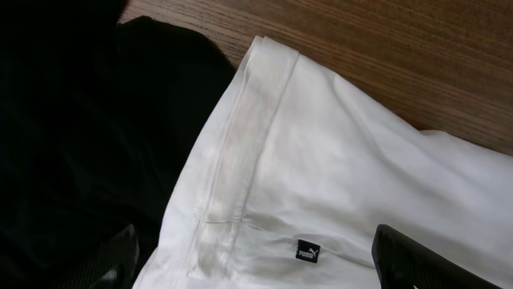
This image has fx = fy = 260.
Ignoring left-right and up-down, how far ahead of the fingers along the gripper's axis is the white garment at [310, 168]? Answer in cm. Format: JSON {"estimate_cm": 9.2}
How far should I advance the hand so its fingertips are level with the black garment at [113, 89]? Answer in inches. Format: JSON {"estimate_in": 3.6}
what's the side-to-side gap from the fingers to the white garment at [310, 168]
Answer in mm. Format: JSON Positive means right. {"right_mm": 39}
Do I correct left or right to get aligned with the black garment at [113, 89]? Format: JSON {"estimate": "left"}
